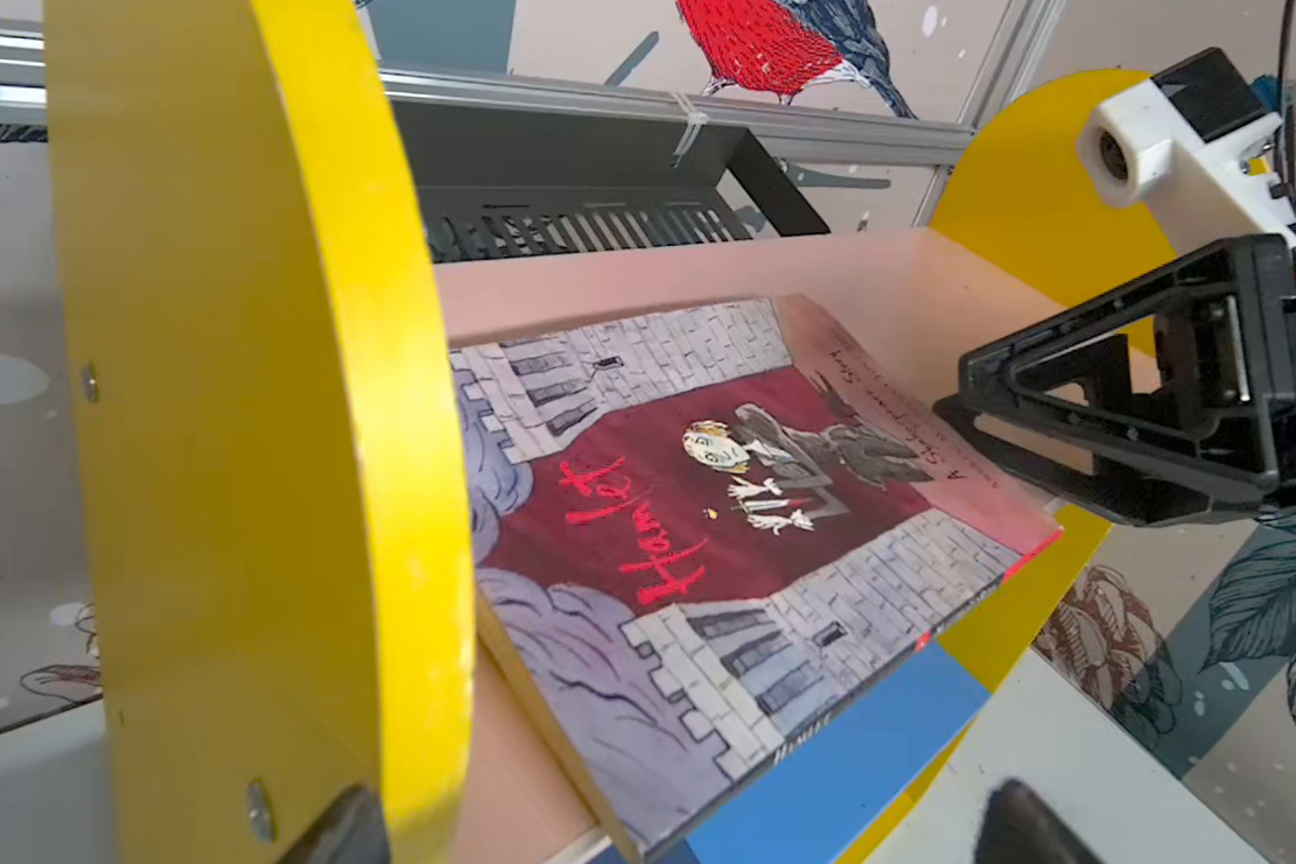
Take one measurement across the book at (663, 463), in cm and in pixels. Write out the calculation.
Real size: about 14.0 cm
Edge pixels: (558, 331), (849, 698)
Size in pixels = sqrt((849 - 558)^2 + (698 - 331)^2) = 468 px
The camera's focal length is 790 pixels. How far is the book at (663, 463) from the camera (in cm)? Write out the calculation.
Depth = focal length * real size / size in pixels = 790 * 14.0 / 468 = 23.6 cm
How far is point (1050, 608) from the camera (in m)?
0.544
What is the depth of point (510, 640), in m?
0.164
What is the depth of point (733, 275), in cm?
38.5
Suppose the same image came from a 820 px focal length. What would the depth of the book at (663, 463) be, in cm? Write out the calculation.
Depth = focal length * real size / size in pixels = 820 * 14.0 / 468 = 24.5 cm
